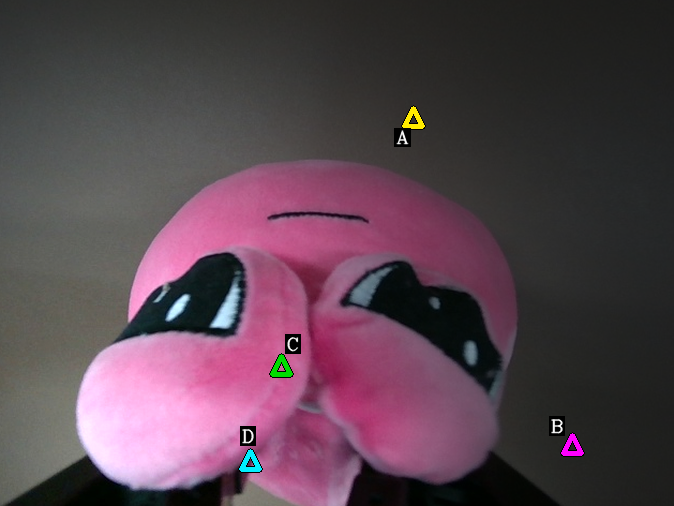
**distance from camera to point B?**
Roughly 10.8 inches

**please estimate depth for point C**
Roughly 3.2 inches

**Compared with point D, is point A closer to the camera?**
No

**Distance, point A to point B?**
Roughly 9.5 inches

